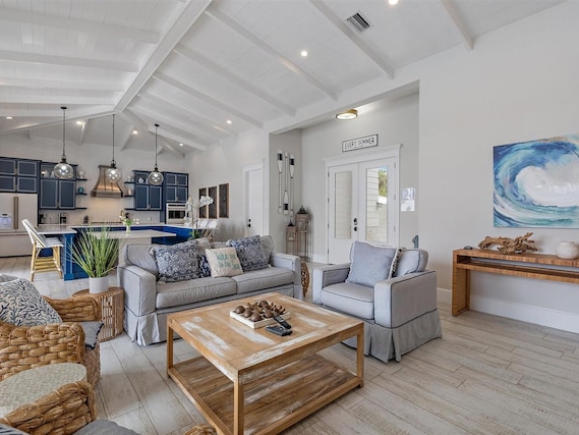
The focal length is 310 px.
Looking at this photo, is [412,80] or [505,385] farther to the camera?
[412,80]

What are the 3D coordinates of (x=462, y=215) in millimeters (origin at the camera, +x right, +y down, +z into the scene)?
(2245, -26, 3964)

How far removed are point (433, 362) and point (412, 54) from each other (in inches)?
151

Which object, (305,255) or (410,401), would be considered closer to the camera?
(410,401)

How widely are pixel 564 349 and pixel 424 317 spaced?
1.27 metres

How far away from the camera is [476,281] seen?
390cm

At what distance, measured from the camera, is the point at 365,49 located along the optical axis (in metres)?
4.11

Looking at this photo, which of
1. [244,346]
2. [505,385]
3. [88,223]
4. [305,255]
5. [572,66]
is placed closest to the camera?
[244,346]

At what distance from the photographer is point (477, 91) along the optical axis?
3.81m

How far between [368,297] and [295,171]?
16.9 ft

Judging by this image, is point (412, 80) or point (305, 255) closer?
point (412, 80)

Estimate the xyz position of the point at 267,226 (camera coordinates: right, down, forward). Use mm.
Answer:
(-519, 214, 7142)

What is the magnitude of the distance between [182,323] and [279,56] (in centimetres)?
402

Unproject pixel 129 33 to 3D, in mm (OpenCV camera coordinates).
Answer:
(-2161, -2494, 4149)

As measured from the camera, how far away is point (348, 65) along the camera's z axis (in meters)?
4.60

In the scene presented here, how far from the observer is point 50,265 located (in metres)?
5.48

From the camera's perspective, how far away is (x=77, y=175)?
9.27 metres

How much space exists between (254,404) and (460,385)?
1479 mm

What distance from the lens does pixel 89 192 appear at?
9.61 meters

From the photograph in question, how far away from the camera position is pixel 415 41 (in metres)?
3.95

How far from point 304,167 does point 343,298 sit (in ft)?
16.6

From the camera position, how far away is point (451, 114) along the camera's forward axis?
159 inches

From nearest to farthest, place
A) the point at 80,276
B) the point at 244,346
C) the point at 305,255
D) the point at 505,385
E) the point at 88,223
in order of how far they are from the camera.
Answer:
the point at 244,346, the point at 505,385, the point at 80,276, the point at 305,255, the point at 88,223
